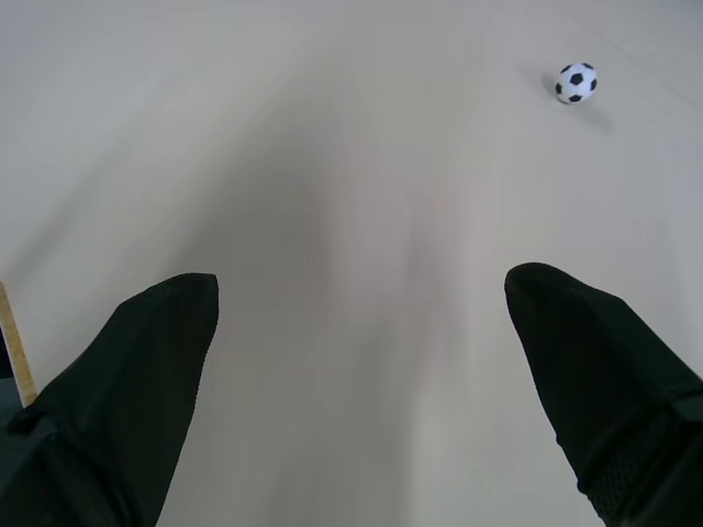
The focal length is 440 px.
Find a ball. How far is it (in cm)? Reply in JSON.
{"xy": [577, 81], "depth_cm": 25.9}
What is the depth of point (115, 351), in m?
0.06
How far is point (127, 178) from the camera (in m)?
0.17
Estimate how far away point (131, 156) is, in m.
0.18
